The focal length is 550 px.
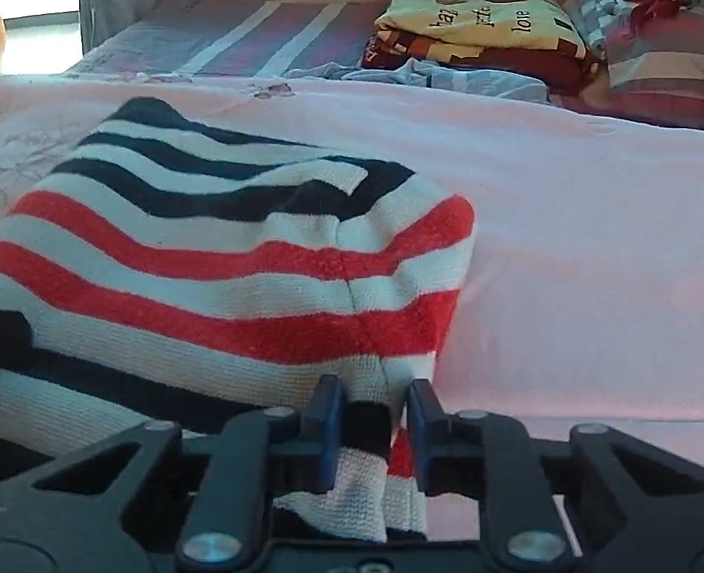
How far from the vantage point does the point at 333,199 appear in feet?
0.745

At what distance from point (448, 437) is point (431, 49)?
1120 mm

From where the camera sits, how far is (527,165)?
338mm

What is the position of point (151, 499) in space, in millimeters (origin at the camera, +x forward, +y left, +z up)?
(74, 30, -32)

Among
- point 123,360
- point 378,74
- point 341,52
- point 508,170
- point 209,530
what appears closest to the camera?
point 209,530

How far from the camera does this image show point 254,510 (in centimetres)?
6.8

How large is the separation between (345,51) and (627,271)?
1.138 m

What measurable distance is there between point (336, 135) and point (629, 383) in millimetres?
240

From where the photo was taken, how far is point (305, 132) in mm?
358

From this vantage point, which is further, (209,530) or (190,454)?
(190,454)

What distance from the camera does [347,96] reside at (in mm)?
398

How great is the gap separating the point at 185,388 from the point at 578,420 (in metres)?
0.148

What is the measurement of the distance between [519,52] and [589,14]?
0.309 m

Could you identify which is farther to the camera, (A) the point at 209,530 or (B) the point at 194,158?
(B) the point at 194,158

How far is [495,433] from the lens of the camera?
9.3 centimetres

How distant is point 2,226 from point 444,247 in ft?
0.617

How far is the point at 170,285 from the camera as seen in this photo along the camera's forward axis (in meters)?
0.196

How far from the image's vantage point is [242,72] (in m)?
1.132

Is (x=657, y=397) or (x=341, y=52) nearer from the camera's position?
(x=657, y=397)

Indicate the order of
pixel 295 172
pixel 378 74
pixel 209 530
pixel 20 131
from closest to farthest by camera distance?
pixel 209 530 → pixel 295 172 → pixel 20 131 → pixel 378 74

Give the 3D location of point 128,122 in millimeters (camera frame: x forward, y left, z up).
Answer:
(292, 131, 93)

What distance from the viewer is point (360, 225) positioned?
21.8 centimetres

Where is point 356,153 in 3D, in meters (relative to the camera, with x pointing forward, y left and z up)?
(0.338, -0.003, 0.083)
